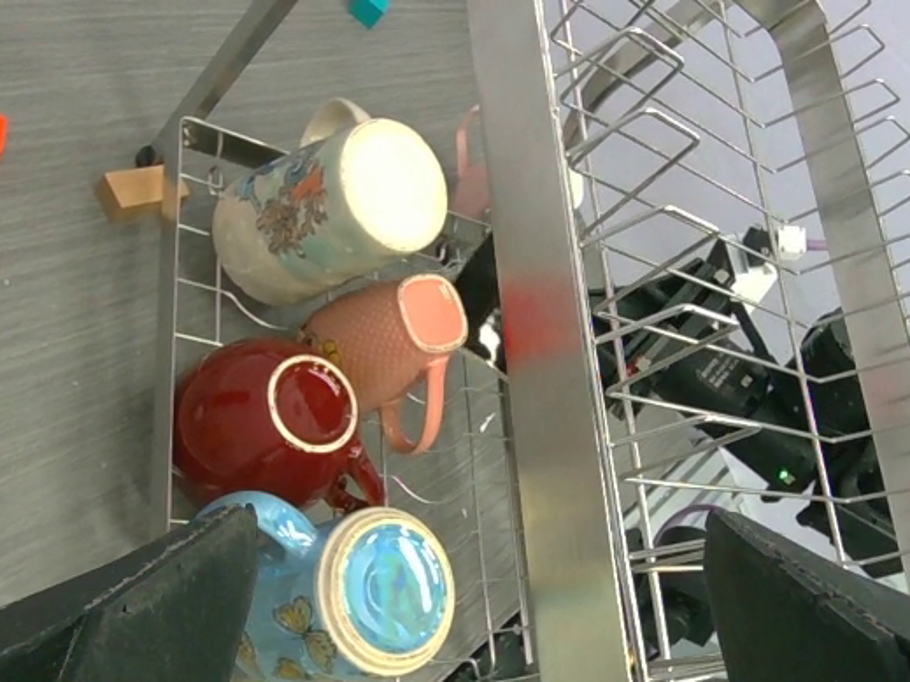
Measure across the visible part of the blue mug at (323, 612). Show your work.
Real size ≈ 7.6 cm
Edge pixels: (323, 523), (323, 677)
Apparent size = 677 - 523 = 154 px
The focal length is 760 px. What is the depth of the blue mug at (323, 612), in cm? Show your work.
Depth = focal length × real size / apparent size = 760 × 7.6 / 154 = 37.5 cm
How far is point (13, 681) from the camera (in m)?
0.073
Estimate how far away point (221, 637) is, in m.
0.129
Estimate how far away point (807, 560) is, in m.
0.110
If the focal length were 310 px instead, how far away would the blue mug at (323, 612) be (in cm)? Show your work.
Depth = focal length × real size / apparent size = 310 × 7.6 / 154 = 15.3 cm
